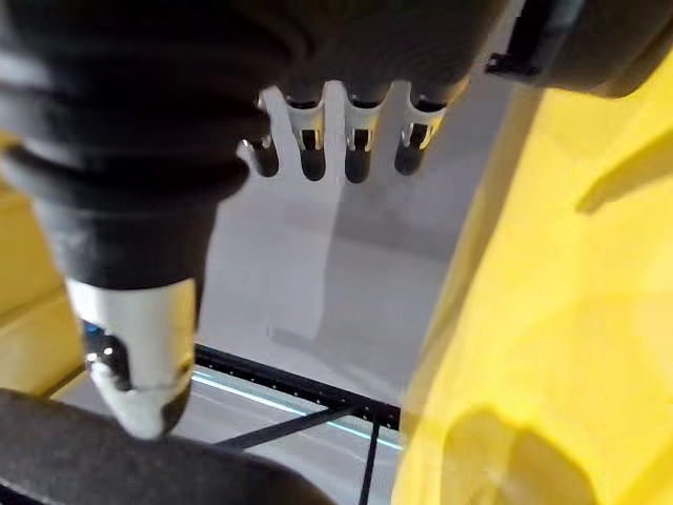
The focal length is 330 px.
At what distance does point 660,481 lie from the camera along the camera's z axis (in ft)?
0.36

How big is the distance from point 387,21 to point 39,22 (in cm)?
6.6

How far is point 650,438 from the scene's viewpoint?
0.11 m

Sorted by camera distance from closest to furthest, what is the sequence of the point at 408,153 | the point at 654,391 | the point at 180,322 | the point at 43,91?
the point at 43,91 → the point at 180,322 → the point at 654,391 → the point at 408,153

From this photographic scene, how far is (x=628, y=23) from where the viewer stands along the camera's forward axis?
0.11m

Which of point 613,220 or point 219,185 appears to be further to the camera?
point 613,220

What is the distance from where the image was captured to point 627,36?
0.389 feet

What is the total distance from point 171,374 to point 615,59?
0.634 ft

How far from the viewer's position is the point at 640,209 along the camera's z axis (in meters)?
0.13

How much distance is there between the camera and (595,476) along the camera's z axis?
0.431 ft

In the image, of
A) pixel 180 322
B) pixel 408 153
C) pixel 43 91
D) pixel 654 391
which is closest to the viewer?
pixel 43 91

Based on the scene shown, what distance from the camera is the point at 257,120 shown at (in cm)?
6.9

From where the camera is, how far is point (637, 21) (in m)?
0.11

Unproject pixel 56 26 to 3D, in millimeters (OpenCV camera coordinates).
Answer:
(-40, -36, 49)

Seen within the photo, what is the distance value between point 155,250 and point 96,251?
0.01 meters

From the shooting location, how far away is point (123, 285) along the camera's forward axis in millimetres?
68

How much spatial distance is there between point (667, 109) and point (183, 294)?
0.18 metres

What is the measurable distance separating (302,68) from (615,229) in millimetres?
149

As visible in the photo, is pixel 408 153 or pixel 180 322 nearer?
pixel 180 322

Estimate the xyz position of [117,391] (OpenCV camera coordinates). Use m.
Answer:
(-0.049, 0.030, 0.080)

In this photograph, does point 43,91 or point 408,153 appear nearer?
point 43,91

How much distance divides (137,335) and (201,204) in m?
0.03

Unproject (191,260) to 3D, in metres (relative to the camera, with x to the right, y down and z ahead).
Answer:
(-0.028, -0.002, 0.073)
